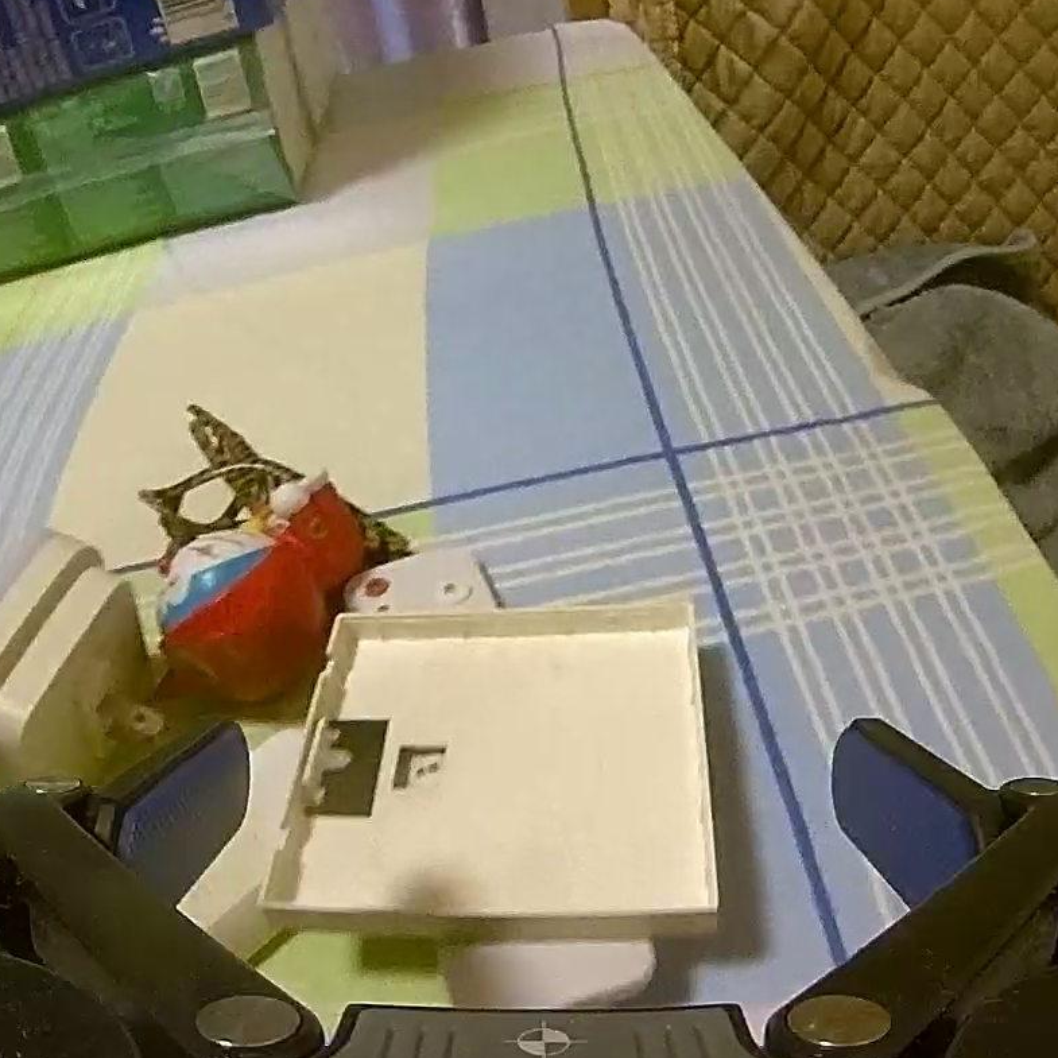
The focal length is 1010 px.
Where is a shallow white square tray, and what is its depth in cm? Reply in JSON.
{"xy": [533, 789], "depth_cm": 20.8}
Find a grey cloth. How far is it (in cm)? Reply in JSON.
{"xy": [1050, 411], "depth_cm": 59.0}
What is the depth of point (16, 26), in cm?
40.8
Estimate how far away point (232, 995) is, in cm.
6.0
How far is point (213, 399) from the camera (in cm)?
38.0
